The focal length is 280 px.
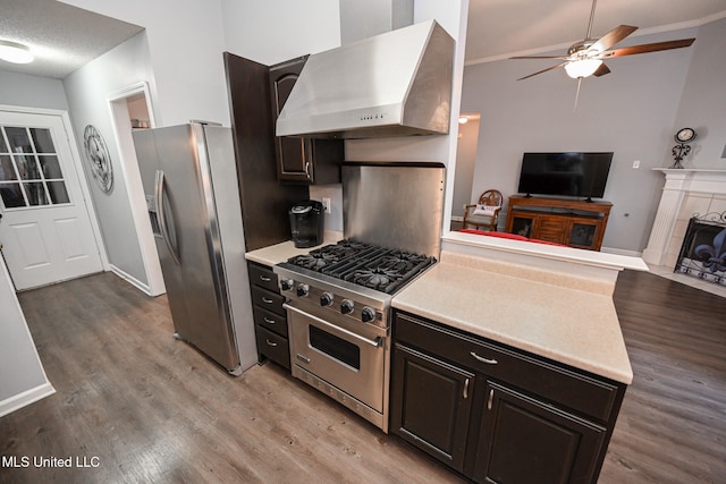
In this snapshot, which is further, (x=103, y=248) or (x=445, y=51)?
(x=103, y=248)

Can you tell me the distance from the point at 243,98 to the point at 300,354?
1.72 metres

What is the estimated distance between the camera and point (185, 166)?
1.75 m

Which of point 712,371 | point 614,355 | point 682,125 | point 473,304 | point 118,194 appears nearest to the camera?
point 614,355

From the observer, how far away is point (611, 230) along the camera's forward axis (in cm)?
458

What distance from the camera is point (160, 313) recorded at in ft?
9.64

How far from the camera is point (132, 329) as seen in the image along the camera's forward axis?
268 cm

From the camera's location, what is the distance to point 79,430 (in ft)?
5.54

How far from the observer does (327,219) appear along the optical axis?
7.73 feet

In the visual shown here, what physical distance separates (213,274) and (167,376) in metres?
0.94

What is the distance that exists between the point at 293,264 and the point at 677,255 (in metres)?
5.31

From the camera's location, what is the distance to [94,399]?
1.91 m

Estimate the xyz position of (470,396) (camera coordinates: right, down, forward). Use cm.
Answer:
(45, 65, 118)

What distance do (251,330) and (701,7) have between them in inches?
237

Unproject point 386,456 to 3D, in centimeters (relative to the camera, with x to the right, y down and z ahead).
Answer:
(13, 116, 153)

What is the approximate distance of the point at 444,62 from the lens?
4.61 feet

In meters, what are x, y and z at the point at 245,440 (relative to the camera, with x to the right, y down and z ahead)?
(-0.68, 1.14, 1.62)

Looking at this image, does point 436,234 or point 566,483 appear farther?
point 436,234

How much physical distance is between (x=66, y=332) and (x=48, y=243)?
1.76 metres

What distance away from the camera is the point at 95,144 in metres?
3.32

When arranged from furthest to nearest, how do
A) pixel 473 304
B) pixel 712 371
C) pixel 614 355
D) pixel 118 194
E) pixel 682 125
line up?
pixel 682 125
pixel 118 194
pixel 712 371
pixel 473 304
pixel 614 355

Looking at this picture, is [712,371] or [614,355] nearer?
[614,355]

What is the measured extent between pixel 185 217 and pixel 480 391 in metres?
1.99
